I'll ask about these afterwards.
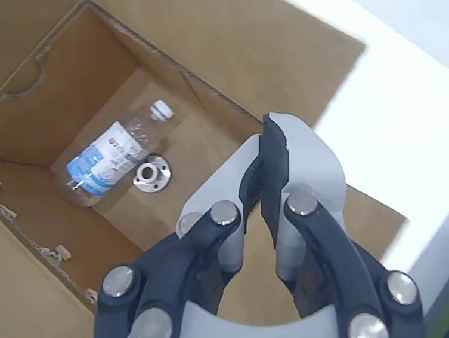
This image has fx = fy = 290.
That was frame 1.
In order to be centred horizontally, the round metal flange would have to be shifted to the right.
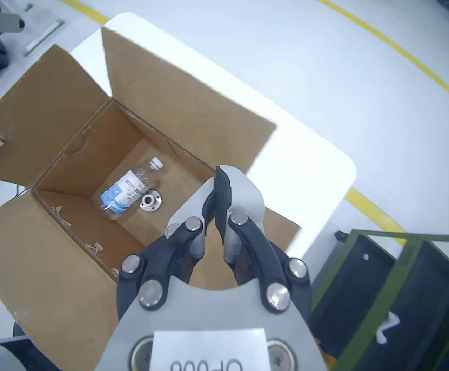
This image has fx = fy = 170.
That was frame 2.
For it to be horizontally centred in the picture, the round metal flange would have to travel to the right.
